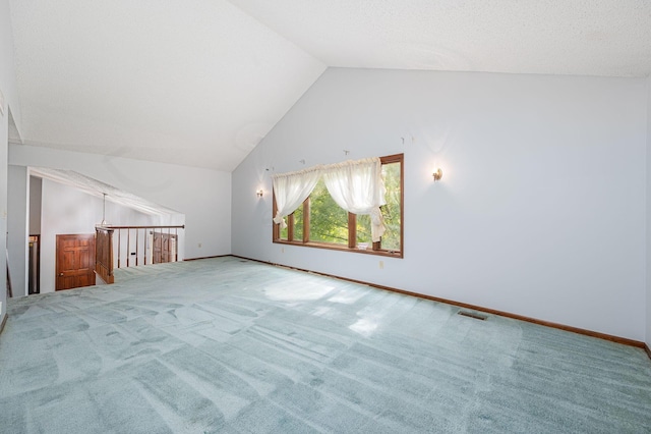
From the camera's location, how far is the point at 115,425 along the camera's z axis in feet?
4.97

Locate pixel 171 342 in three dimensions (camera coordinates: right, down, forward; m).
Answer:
(-1.36, 1.10, 2.47)

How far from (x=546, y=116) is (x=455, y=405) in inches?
116

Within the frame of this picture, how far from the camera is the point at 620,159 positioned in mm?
2590

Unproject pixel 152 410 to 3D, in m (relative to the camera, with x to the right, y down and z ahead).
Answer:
(-1.01, 1.12, 1.63)

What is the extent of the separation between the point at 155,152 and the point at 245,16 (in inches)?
136

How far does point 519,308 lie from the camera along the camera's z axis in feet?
10.2

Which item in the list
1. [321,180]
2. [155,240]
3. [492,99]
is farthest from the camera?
[155,240]

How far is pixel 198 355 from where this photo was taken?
2271 millimetres

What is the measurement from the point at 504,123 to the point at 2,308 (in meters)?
5.62

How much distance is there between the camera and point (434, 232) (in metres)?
3.76

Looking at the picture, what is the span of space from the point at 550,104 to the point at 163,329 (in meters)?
4.53

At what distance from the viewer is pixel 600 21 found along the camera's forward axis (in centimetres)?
187

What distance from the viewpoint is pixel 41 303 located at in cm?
350

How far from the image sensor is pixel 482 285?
11.1 feet

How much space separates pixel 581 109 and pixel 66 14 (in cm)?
541

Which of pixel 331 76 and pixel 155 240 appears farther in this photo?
pixel 155 240

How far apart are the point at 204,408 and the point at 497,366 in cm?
209

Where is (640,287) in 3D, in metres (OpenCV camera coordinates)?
(2.83, 0.64, 2.53)

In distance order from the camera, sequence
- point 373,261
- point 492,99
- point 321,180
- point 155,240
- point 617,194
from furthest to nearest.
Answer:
1. point 155,240
2. point 321,180
3. point 373,261
4. point 492,99
5. point 617,194

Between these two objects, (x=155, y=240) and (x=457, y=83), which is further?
(x=155, y=240)

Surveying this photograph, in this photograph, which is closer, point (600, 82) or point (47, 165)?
point (600, 82)

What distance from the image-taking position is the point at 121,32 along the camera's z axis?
11.0 feet
